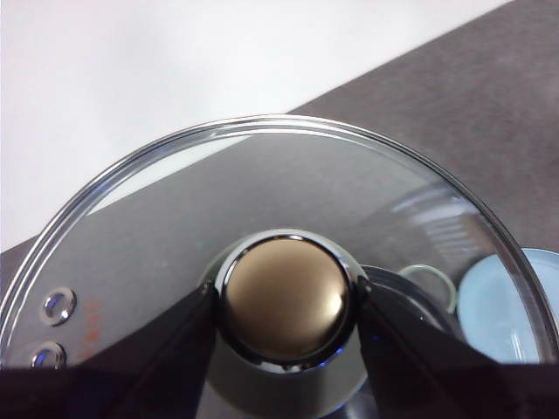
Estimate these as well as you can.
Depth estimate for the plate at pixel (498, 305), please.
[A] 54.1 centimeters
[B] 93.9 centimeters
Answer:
A
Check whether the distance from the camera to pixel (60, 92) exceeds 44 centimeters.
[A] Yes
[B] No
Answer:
A
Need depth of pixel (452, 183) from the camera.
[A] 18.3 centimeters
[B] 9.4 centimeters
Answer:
A
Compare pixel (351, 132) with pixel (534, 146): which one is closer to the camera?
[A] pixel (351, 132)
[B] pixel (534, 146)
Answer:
A
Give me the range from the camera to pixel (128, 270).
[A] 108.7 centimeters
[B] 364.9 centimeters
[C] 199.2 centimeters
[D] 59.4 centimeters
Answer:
D
